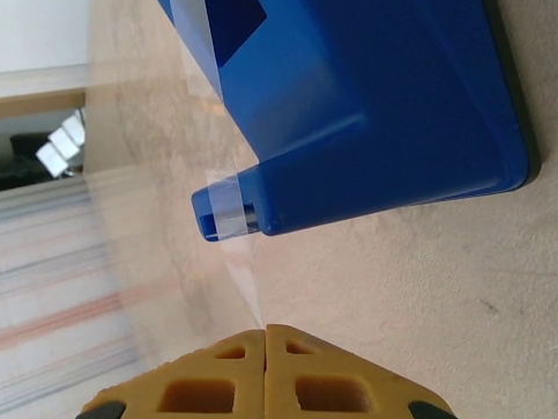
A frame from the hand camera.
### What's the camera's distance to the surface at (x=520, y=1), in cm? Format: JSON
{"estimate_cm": 9.9}

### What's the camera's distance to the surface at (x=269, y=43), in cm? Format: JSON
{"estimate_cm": 9.5}

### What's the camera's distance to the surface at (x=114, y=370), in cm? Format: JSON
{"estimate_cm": 86.7}

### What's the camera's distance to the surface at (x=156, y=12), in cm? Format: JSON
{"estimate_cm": 30.5}

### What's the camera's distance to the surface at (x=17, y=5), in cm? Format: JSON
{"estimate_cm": 51.7}

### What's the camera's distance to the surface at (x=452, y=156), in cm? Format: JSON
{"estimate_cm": 9.5}

